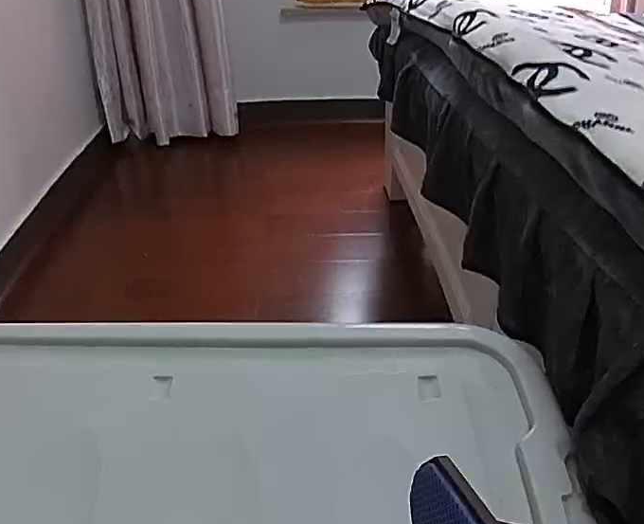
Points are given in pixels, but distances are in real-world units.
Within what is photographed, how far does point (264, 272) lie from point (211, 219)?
0.306m

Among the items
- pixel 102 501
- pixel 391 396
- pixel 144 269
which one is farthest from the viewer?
pixel 144 269

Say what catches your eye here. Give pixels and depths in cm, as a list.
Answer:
- dark red wooden floor (229, 232): 150.0 cm

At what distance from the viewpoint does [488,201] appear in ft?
2.168

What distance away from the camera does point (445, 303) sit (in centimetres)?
124.0

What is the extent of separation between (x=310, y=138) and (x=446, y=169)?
1310 mm

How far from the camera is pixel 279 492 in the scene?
1.267ft

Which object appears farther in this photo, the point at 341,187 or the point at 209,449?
the point at 341,187

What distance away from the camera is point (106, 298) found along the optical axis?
1242 millimetres

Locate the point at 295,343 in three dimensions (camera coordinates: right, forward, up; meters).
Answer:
(-0.023, 0.520, -0.073)

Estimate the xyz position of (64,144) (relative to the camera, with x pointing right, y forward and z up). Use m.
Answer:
(-0.780, 1.657, 0.380)

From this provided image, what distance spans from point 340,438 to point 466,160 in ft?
1.545

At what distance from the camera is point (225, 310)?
1211mm

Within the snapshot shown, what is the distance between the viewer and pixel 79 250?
142.9 cm

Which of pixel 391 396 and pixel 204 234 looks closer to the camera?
pixel 391 396

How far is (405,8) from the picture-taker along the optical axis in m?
1.129

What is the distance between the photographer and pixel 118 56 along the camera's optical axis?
189.7 cm

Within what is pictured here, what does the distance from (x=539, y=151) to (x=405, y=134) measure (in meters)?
0.540
